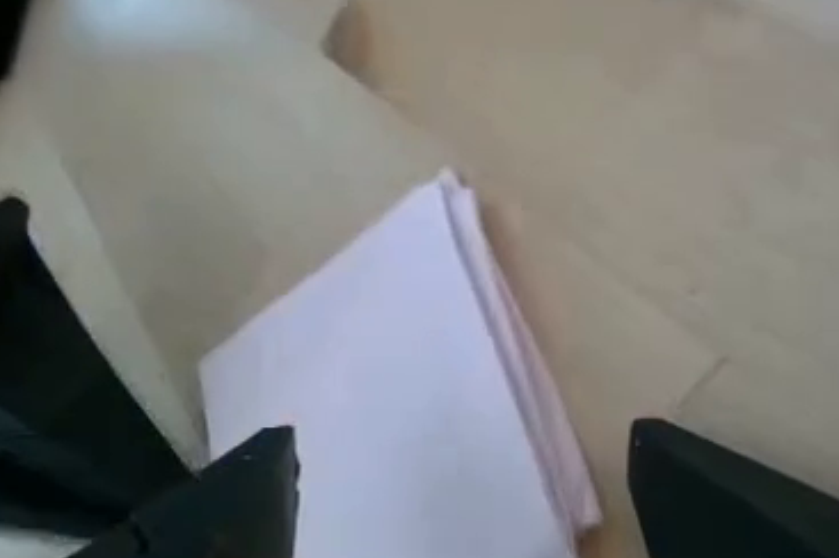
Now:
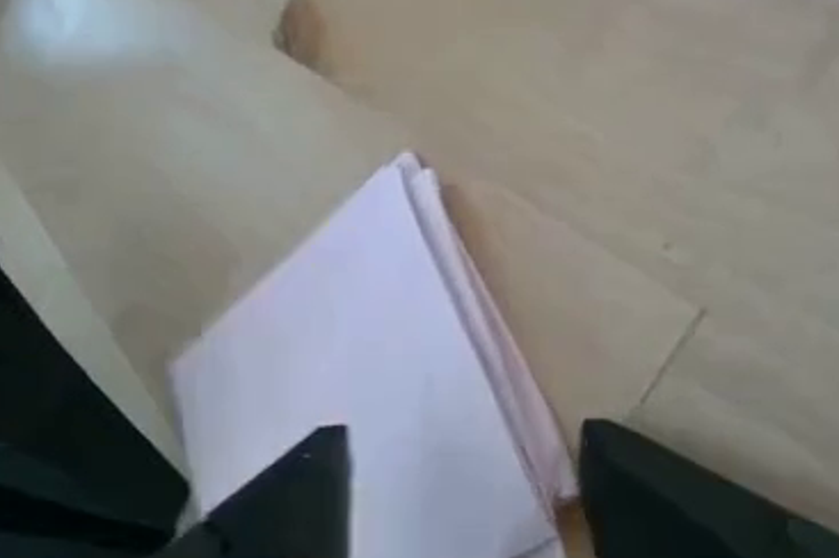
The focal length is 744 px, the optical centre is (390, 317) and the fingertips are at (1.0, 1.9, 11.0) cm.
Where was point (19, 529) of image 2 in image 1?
[39, 505]
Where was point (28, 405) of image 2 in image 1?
[53, 398]
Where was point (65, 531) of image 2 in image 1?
[81, 511]
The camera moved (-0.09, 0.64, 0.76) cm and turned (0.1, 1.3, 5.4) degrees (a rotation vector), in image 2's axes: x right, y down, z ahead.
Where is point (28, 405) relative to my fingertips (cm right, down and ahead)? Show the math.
In image 1: (53, 398)
Lens distortion: small
With the camera's turn undone = (53, 398) rotated by (-0.1, -1.3, -5.4) degrees = (42, 433)
Disparity in y = 433 - 405 = 28 px
Pixels from centre = 433 - 317 = 116 px
Depth = (focal length · move down - pixels from centre · move ahead) / disparity = (744 · 0.64 - 116 · 0.76) / 28 = (476.16 - 88.16) / 28 = 388 / 28 = 13.9 cm
Right of the camera = (x - centre x) · depth / focal length = (28 - 390) · 13.9 / 744 = -6.8 cm
Down from the camera = (y - centre y) · depth / focal length = (405 - 317) · 13.9 / 744 = 1.6 cm
Offset = (right, down, depth) - fingertips = (-6.8, 1.6, 13.9) - (1.0, 1.9, 11.0) = (-7.8, -0.3, 2.9) cm
Between the fingers? no
